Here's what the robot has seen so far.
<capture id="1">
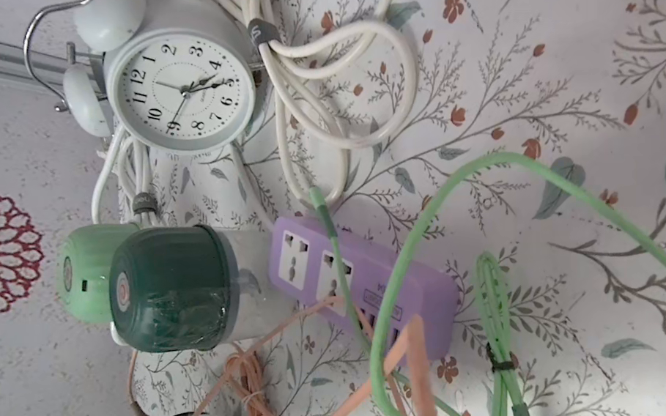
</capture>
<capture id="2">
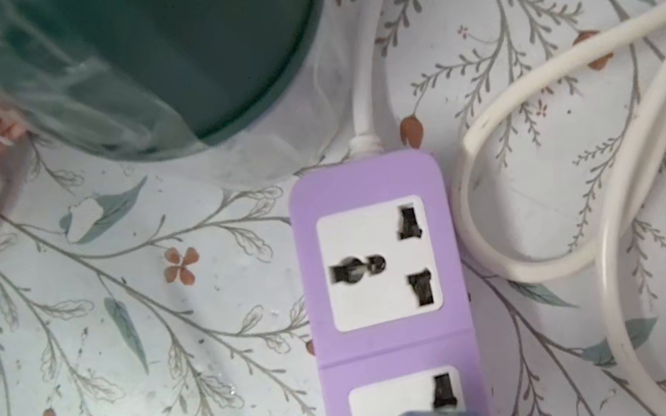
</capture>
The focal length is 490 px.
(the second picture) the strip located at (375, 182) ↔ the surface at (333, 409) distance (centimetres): 6.5
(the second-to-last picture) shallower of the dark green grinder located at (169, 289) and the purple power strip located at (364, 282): purple power strip
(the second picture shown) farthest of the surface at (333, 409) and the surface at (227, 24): surface at (333, 409)
